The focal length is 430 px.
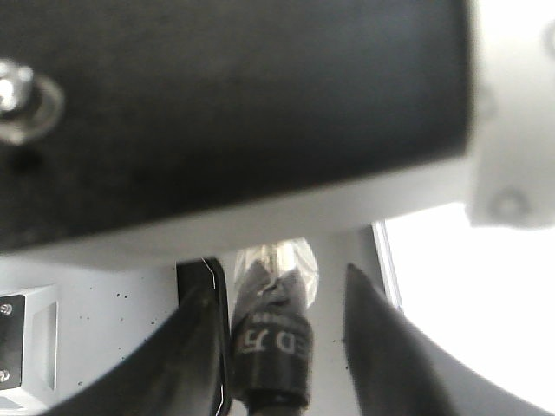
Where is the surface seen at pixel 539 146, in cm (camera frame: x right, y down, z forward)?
(3.9, -0.8, 6.4)

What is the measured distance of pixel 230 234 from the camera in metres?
0.073

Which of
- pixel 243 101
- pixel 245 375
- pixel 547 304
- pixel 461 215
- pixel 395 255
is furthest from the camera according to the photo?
pixel 395 255

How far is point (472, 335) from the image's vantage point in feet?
1.247

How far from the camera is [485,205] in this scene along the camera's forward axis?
70 mm

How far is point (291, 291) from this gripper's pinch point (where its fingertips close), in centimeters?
0.7

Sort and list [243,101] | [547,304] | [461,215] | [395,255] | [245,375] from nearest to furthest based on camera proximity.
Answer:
[243,101] < [245,375] < [547,304] < [461,215] < [395,255]

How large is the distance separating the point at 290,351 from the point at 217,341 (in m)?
0.021

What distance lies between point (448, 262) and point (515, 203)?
0.363 metres

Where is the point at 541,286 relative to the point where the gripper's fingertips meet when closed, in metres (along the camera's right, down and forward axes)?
(0.205, 0.037, 0.220)

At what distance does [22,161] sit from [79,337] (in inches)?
23.74

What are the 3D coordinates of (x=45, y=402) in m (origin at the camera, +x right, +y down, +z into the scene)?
(-0.240, 0.214, 0.450)

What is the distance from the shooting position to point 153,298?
2.676 feet

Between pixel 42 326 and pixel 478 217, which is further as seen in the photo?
pixel 42 326

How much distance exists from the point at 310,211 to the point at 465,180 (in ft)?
0.078

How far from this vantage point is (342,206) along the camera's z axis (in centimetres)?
6.8

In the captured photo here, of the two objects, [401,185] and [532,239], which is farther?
[532,239]

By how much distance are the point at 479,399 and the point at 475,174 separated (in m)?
0.033

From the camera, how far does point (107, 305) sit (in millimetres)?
658

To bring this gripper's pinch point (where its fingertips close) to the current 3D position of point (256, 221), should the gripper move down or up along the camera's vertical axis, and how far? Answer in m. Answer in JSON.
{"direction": "up", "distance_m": 0.028}

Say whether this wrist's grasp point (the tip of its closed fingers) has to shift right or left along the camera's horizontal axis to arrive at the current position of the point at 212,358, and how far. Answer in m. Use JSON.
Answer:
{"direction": "left", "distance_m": 0.018}

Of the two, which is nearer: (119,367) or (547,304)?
(119,367)

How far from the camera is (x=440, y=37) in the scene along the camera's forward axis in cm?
5.5

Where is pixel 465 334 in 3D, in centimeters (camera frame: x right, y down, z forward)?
(17.0, 12.2, 38.6)

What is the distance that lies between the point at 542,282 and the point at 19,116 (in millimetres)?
376

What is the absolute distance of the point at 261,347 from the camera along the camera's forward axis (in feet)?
0.340

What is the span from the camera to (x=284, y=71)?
5.7 centimetres
